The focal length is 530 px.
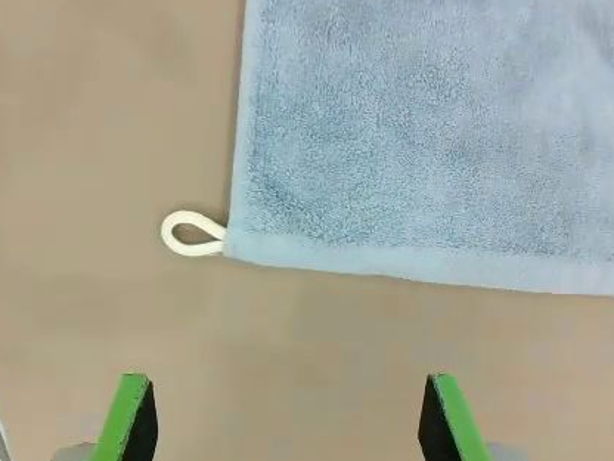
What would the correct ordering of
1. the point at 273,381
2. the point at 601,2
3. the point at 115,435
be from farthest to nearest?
the point at 273,381
the point at 601,2
the point at 115,435

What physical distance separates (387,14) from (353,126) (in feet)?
0.170

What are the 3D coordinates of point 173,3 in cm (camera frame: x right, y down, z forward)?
(-5.6, -9.9, 21.4)

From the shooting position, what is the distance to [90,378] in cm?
28.1

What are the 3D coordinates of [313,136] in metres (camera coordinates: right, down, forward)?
(0.003, -0.041, 0.234)

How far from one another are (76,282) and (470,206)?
0.659 ft

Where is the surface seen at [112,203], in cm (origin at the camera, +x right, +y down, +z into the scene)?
(-9.3, -1.4, 24.5)

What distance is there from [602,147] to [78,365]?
0.301m

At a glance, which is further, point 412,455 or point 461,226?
point 412,455

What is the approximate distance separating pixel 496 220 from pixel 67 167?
0.680 feet

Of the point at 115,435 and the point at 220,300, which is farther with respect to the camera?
the point at 220,300

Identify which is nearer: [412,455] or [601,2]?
[601,2]

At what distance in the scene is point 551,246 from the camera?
0.824 ft

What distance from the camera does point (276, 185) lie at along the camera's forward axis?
241 mm

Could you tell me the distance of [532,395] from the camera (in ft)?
0.930

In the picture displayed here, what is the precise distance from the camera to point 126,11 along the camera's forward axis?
8.42 inches

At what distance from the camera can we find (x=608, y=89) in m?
0.223

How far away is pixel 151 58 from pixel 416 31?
0.116 m

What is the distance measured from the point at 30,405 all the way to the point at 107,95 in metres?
0.199

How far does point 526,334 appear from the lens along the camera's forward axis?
0.269m

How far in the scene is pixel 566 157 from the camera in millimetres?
235

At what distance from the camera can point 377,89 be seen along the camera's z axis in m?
0.226

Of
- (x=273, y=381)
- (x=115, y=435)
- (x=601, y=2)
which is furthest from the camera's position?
(x=273, y=381)
